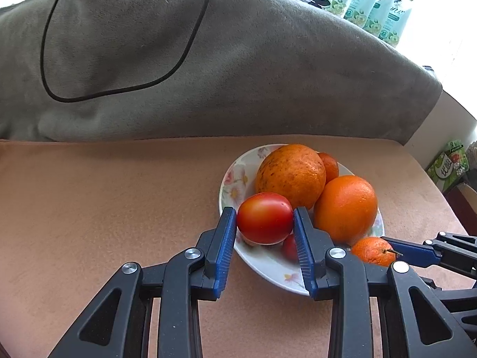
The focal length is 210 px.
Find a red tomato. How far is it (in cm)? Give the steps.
Location: (264, 217)
Edges: (264, 192), (264, 244)
Span in the image = 244 − 192 = 52 px
Actual span ≈ 3.0 cm
Distance = focal length × actual span / span in the image = 210 × 3.0 / 52 = 12.1 cm
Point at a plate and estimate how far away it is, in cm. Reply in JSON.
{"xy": [266, 260], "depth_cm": 15.7}
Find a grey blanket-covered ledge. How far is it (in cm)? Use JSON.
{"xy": [272, 63], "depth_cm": 20.1}
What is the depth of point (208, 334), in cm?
11.6
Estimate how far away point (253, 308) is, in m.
0.14
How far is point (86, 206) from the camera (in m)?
0.15
